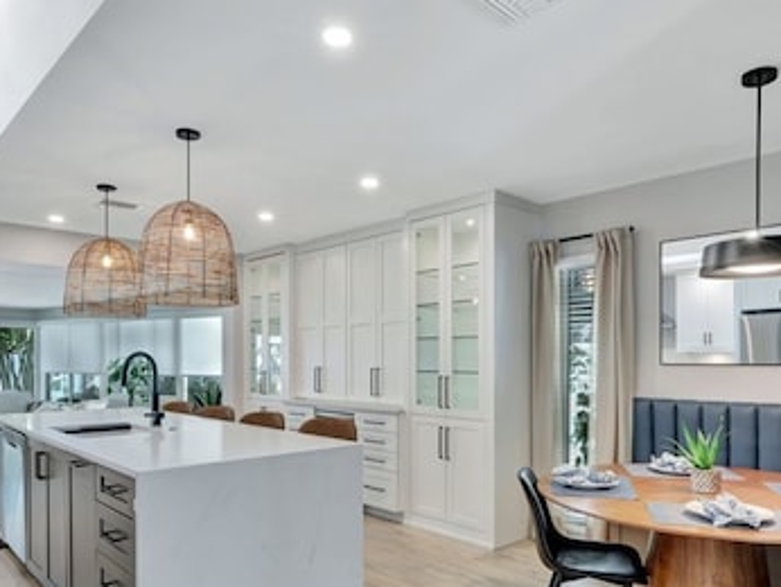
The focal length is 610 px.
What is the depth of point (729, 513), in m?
2.089
